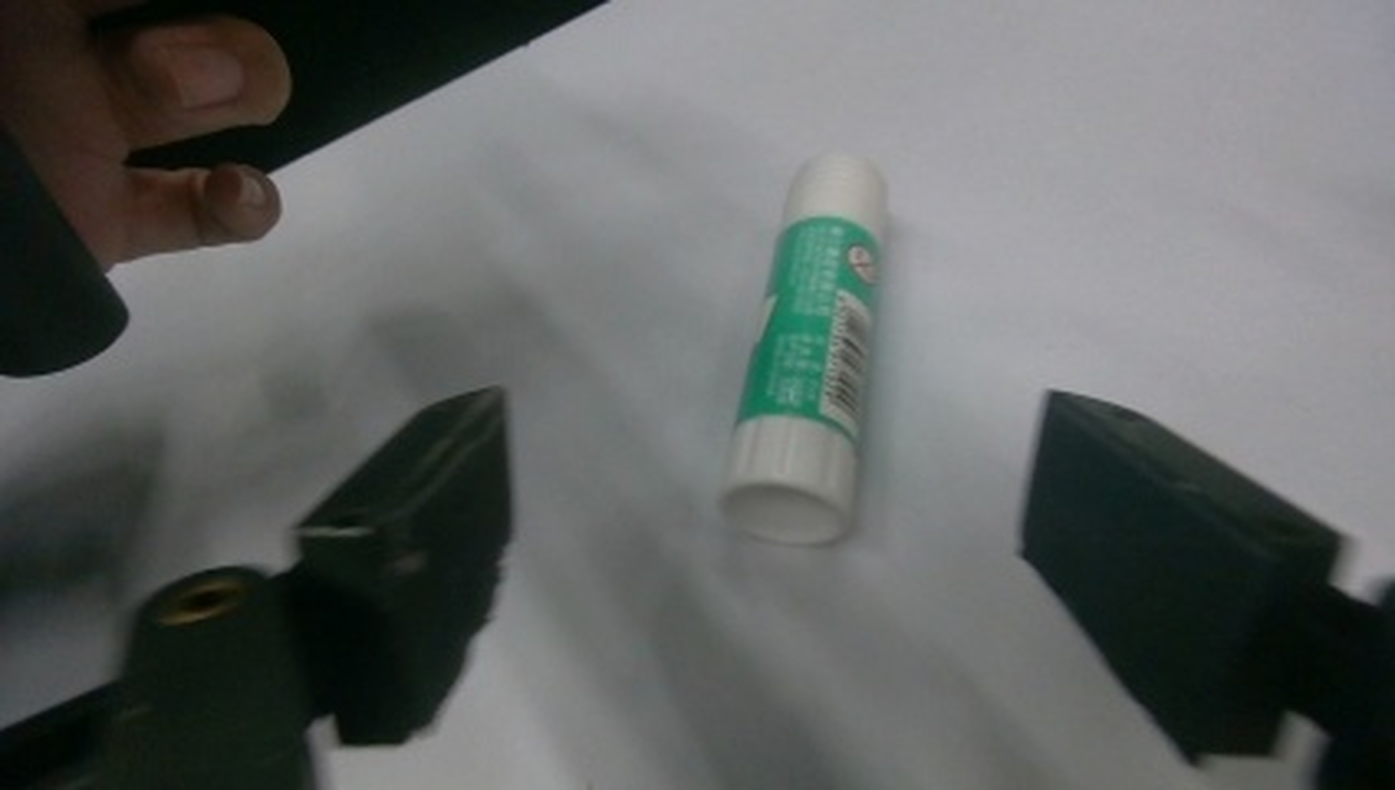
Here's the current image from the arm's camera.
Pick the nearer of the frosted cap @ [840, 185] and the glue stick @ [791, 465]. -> The glue stick
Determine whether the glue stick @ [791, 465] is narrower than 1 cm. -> No
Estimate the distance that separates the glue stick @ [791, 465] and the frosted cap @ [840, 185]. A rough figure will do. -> 8 cm
